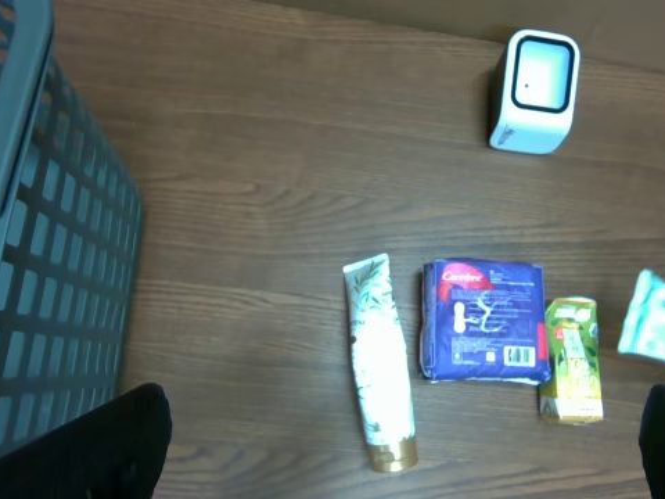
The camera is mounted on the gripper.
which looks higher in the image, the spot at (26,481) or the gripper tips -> The gripper tips are higher in the image.
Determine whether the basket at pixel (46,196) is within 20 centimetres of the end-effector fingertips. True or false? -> false
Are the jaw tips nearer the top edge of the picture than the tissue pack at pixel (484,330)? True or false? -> False.
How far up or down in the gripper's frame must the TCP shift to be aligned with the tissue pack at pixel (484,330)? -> The up/down move of the end effector in its own frame that lines it up with the tissue pack at pixel (484,330) is 20.2 centimetres down.
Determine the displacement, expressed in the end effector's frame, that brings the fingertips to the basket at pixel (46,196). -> The fingertips will meet the basket at pixel (46,196) after a gripper-frame move of 22.2 centimetres left, 2.0 centimetres down and 19.5 centimetres forward.
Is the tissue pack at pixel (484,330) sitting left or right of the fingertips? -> The lateral correction needed for the tissue pack at pixel (484,330) is to the right.
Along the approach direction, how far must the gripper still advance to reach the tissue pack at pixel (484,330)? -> In the pointing direction, the distance still to close between the jaws and the tissue pack at pixel (484,330) is 30.5 centimetres.
